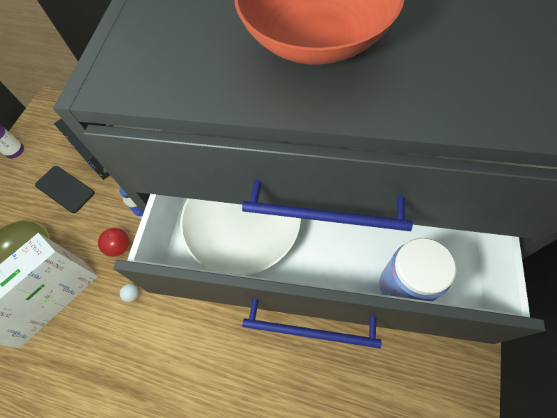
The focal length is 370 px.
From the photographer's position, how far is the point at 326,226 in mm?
577

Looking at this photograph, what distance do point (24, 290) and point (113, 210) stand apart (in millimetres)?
288

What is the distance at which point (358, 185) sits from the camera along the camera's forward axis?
0.367 m

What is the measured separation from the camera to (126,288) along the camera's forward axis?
2.667 ft

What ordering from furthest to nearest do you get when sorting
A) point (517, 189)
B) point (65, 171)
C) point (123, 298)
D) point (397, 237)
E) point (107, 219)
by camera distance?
point (65, 171), point (107, 219), point (123, 298), point (397, 237), point (517, 189)

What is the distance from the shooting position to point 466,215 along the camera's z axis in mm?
387

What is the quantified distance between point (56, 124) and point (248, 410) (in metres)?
0.846

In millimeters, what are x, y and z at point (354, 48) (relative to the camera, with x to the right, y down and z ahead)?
(64, -134, 308)

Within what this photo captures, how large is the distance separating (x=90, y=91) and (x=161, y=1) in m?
0.142

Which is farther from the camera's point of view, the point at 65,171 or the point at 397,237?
the point at 65,171

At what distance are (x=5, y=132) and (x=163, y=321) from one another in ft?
2.228

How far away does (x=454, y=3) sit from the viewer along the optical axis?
0.389 m

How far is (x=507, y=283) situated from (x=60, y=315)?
34.40 inches

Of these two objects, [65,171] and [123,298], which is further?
[65,171]

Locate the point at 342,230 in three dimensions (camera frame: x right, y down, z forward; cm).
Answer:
(10.0, 3.4, 57.2)

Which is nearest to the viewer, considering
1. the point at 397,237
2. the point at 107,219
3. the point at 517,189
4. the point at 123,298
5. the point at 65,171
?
the point at 517,189

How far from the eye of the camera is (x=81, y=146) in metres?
0.931

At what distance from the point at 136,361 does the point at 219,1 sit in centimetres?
70.6

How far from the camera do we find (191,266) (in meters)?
0.559

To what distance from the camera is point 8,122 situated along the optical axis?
4.231ft

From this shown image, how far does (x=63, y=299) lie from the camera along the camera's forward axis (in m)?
0.822

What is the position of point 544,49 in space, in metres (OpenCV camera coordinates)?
(0.255, -0.153, 0.353)

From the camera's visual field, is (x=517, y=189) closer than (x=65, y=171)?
Yes
